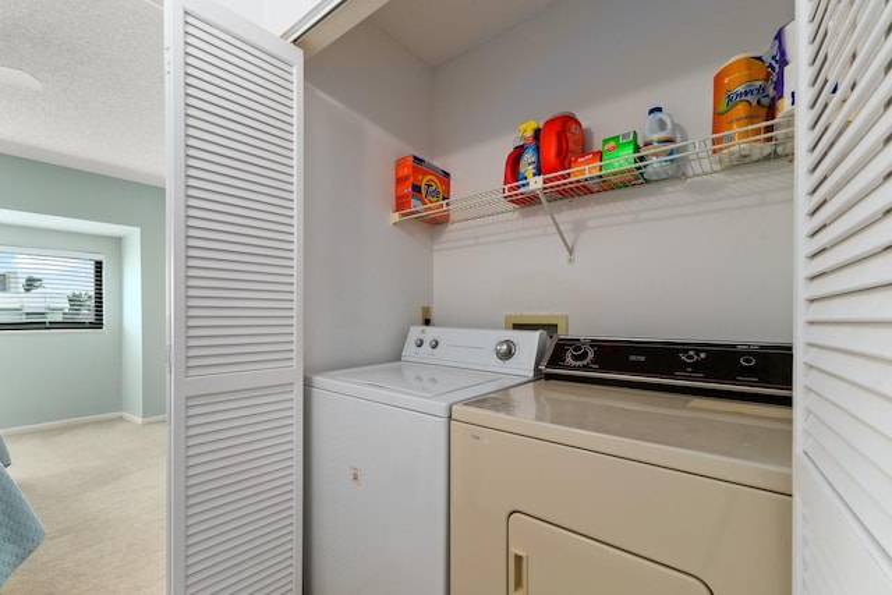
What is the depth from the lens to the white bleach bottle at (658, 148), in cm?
138.5
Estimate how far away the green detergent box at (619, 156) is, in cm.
138.4
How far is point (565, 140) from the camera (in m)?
1.551
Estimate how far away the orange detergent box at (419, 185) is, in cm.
196.2
